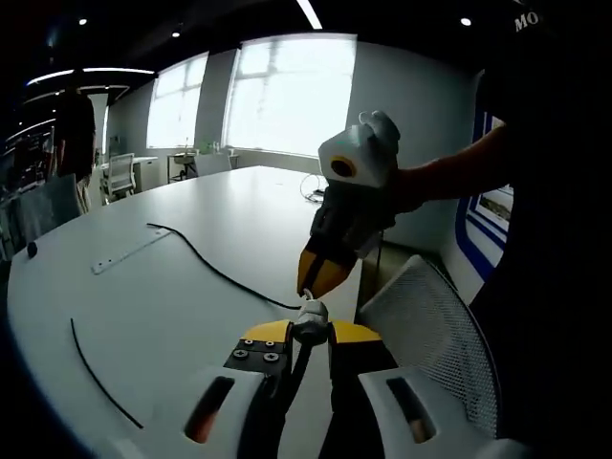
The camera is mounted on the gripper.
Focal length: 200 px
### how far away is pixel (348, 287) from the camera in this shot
0.45 m

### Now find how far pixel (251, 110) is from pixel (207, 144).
0.88 m

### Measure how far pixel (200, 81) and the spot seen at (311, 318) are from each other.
3.94 m

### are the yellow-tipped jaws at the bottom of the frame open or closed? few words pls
Closed on a grey part

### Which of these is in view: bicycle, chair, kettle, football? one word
Chair

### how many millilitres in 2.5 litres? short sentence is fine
There are 2500 millilitres in 2.5 litres.

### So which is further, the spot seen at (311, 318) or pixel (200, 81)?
pixel (200, 81)

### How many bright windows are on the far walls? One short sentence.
There are two bright windows.

